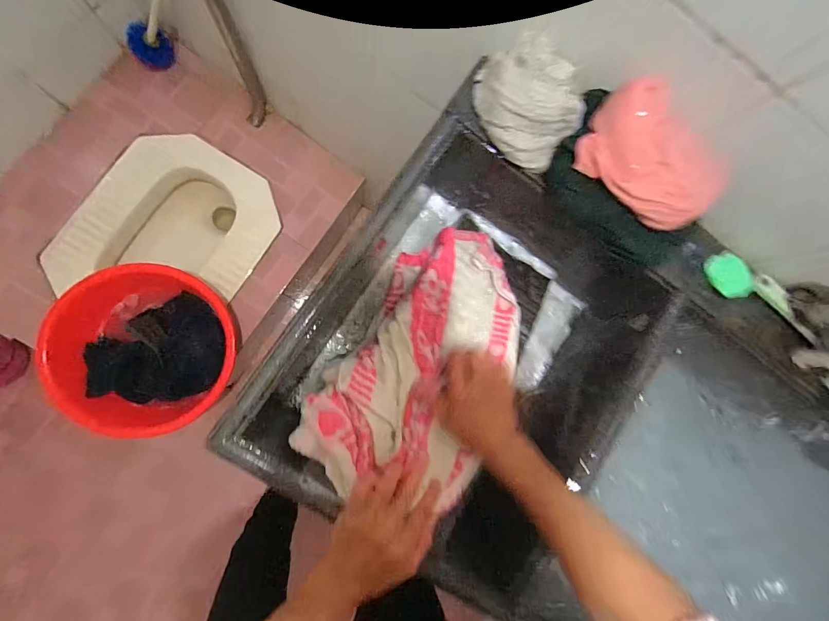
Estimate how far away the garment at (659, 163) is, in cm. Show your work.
Edges: (596, 109), (714, 203)
Actual size ≈ 15.6 cm
Apparent size = √((714 − 596)² + (203 − 109)²) = 151 px
Focal length ≈ 360 px
Depth = focal length × actual size / apparent size = 360 × 15.6 / 151 = 37.2 cm
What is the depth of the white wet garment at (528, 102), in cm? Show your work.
Edges: (489, 57), (563, 140)
Actual size ≈ 12.4 cm
Apparent size = √((563 − 489)² + (140 − 57)²) = 111 px
Depth = focal length × actual size / apparent size = 360 × 12.4 / 111 = 40.2 cm
